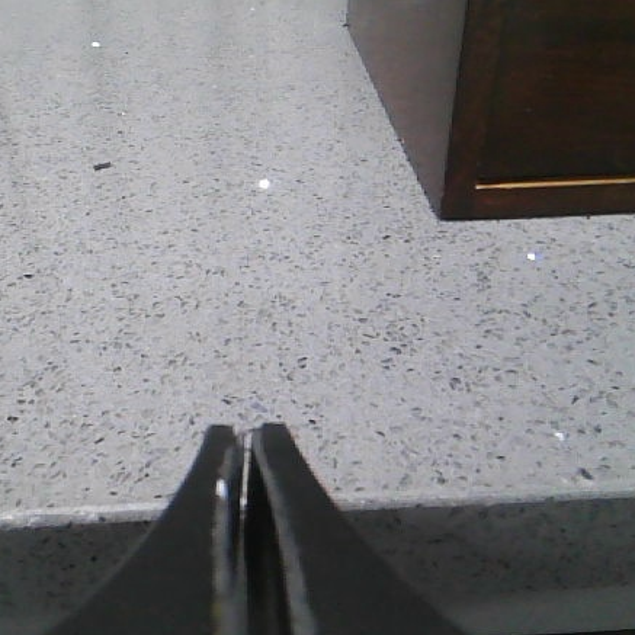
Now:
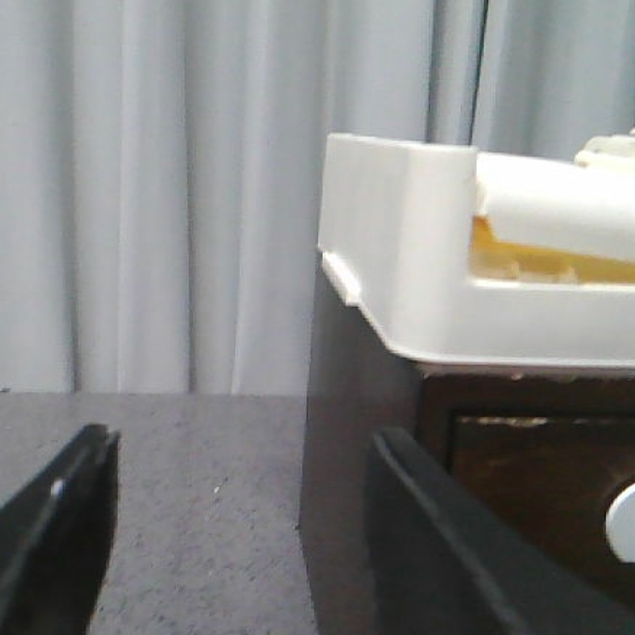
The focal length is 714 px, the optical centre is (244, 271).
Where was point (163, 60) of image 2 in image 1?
out of view
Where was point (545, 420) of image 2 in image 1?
out of view
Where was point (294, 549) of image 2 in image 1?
[342, 38]
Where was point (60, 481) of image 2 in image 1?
on the gripper
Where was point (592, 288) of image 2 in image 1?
out of view
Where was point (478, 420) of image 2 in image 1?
out of view
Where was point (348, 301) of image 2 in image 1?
out of view
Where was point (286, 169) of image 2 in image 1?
out of view
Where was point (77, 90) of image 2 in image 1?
out of view
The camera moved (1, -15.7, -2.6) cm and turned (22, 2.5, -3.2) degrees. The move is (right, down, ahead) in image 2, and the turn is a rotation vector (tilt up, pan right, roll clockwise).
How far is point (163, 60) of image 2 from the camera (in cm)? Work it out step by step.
Same point in image 1: out of view, so can't triangulate
Depth by eye ≈ 68.2 cm
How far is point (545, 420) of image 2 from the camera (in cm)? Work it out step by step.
Same point in image 1: out of view, so can't triangulate
Depth by eye ≈ 24.3 cm
